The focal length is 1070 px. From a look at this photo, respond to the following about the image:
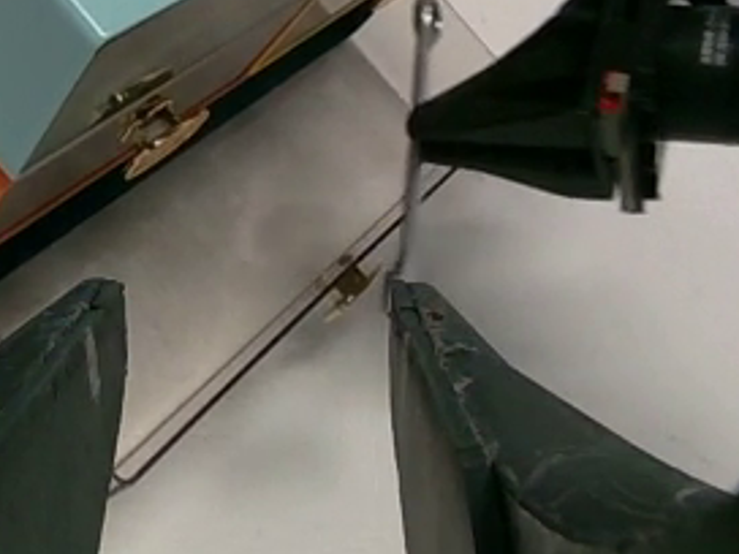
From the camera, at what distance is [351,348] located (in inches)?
21.60

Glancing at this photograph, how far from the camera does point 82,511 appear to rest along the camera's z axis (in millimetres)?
131

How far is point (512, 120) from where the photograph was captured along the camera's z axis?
433 millimetres

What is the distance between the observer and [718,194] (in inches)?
30.54

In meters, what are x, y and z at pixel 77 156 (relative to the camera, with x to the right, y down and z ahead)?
(-0.096, -0.040, 0.344)

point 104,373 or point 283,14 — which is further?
point 283,14

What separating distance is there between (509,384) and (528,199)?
22.42 inches

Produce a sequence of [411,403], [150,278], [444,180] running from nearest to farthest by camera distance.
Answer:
1. [411,403]
2. [150,278]
3. [444,180]

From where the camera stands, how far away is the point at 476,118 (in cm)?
44.2

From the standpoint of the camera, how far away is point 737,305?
73.7cm

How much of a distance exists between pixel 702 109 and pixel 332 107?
0.239 meters

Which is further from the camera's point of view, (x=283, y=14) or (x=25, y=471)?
(x=283, y=14)

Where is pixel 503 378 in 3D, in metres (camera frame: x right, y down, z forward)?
(0.013, 0.010, 0.107)

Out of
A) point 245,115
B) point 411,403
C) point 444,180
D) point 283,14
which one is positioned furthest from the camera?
point 444,180

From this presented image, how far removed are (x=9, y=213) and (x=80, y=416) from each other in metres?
0.227

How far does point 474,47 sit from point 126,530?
39.4 centimetres

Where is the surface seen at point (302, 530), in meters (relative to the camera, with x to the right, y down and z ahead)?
(-0.031, 0.115, 0.495)

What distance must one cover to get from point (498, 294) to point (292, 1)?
0.275 m

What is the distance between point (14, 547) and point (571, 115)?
350 millimetres

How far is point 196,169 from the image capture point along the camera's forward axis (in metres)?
0.539

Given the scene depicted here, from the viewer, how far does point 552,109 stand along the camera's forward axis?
427mm

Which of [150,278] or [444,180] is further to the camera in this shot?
[444,180]

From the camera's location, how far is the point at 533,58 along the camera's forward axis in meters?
0.445
